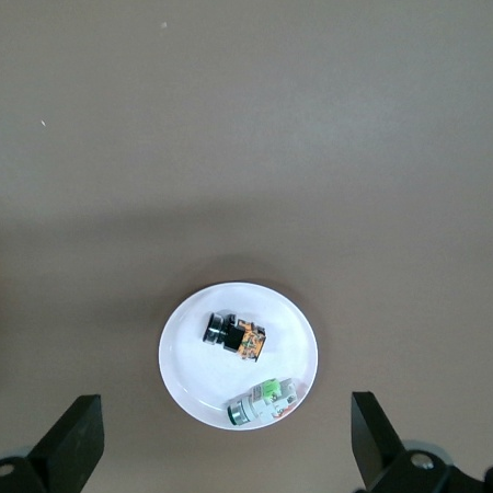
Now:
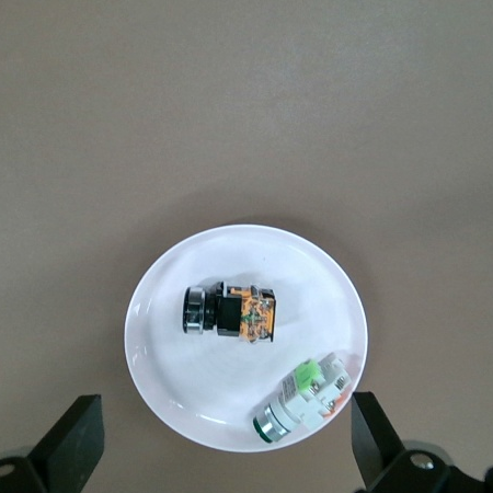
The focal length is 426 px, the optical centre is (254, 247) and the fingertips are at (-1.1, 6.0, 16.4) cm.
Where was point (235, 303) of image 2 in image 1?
[240, 332]
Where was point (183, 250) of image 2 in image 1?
[214, 289]
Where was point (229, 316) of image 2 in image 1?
[234, 339]
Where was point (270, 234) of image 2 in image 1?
[271, 294]
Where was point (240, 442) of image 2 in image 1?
[215, 420]
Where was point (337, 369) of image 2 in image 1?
[291, 390]
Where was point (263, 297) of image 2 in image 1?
[258, 333]
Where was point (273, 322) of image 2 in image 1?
[260, 350]
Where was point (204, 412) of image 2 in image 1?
[197, 395]
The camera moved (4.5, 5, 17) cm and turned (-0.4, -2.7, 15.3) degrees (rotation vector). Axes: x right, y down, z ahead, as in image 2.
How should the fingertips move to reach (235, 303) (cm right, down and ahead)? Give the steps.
In image 1: (240, 332)
Lens distortion: small
Without the rotation = (240, 332) rotated by (0.4, 2.7, -15.3) degrees = (282, 327)
Parallax in x = 282 - 235 = 47 px
Pixels from centre = 282 - 254 = 28 px
Depth = (focal length * move right - pixels from centre * move ahead) / parallax = (426 * 4.5 - 28 * 17) / 47 = (1917 - 476) / 47 = 1441 / 47 = 30.7 cm
Right of the camera = (x - centre x) * depth / focal length = (235 - 254) * 30.7 / 426 = -1.4 cm
Down from the camera = (y - centre y) * depth / focal length = (303 - 247) * 30.7 / 426 = 4.0 cm
Offset = (right, down, depth) - fingertips = (-1.4, 4.0, 30.7) - (-1.1, 6.0, 16.4) = (-0.3, -2.0, 14.3) cm
Between the fingers? no
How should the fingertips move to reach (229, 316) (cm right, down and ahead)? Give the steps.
In image 1: (234, 339)
Lens distortion: small
Without the rotation = (234, 339) rotated by (0.4, 2.7, -15.3) degrees = (278, 335)
Parallax in x = 278 - 229 = 49 px
Pixels from centre = 278 - 254 = 24 px
Depth = (focal length * move right - pixels from centre * move ahead) / parallax = (426 * 4.5 - 24 * 17) / 49 = (1917 - 408) / 49 = 1509 / 49 = 30.8 cm
Right of the camera = (x - centre x) * depth / focal length = (229 - 254) * 30.8 / 426 = -1.8 cm
Down from the camera = (y - centre y) * depth / focal length = (316 - 247) * 30.8 / 426 = 5.0 cm
Offset = (right, down, depth) - fingertips = (-1.8, 5.0, 30.8) - (-1.1, 6.0, 16.4) = (-0.7, -1.0, 14.4) cm
Between the fingers? no
